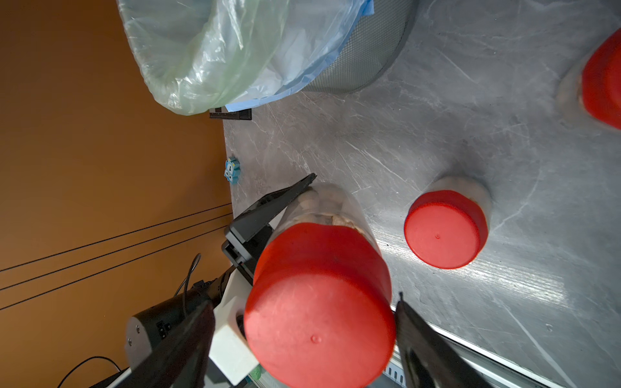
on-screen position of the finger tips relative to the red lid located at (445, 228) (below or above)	below
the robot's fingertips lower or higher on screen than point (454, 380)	higher
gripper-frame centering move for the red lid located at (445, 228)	right 13.3 centimetres, down 3.6 centimetres
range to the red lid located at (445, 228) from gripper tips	17.5 centimetres
